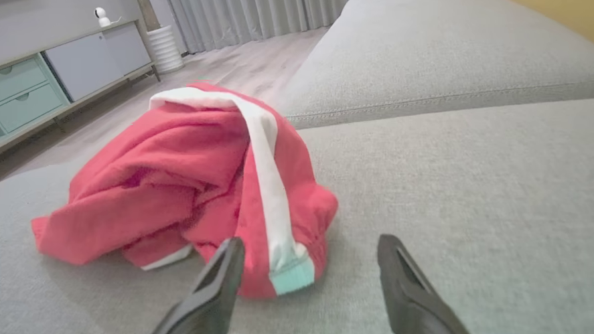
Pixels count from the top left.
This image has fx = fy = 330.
Looking at this photo, is the cabinet at 4,87 or the garment at 191,187 farther from where the picture was taken? -> cabinet
Between the point at 430,35 and the point at 429,203, what's closest to the camera? -> point at 429,203
Guess how far the point at 267,246 is from the lens. Measure in metres. Digits only. -> 0.148
Depth to the point at 452,73, please. Measure in metres. Digits only. -> 0.507
